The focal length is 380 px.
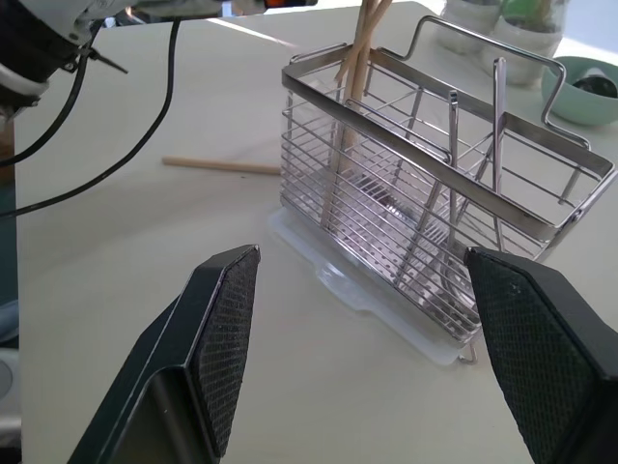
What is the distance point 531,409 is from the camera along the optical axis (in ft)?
0.227

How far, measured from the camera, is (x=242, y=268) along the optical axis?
0.088m

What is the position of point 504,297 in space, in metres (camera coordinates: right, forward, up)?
(0.043, 0.081, -0.014)

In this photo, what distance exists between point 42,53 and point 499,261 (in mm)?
298

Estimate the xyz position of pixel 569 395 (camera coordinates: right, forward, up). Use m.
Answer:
(0.042, 0.060, -0.026)

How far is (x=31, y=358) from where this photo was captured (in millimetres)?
251

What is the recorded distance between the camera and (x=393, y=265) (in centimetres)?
30.8

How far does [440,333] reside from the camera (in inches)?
11.07

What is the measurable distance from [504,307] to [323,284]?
0.227m

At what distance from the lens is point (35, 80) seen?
0.854 feet

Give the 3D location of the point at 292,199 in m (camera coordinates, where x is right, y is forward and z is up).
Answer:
(-0.011, 0.352, 0.030)

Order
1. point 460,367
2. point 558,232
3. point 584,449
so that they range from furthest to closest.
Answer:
point 460,367, point 558,232, point 584,449

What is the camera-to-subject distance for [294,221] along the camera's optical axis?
345 mm

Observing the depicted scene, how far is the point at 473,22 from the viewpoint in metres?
0.610

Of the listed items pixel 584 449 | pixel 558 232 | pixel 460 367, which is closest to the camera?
pixel 584 449

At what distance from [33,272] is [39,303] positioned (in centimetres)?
3.1

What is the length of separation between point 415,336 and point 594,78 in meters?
0.505

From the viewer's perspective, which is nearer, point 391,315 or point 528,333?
point 528,333

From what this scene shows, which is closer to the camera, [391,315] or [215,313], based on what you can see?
[215,313]

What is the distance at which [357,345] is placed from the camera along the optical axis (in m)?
0.272

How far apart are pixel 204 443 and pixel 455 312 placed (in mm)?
239

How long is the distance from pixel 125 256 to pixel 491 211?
26.8 cm
